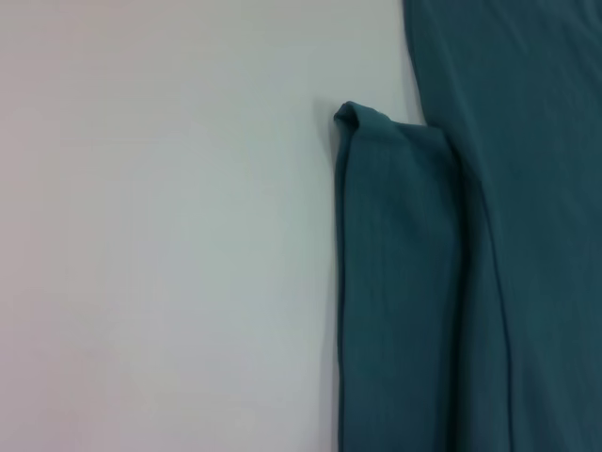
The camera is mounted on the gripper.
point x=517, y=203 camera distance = 304 millimetres.
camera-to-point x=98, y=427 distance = 170 millimetres.
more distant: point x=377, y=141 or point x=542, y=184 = Point x=542, y=184.
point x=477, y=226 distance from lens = 270 millimetres.
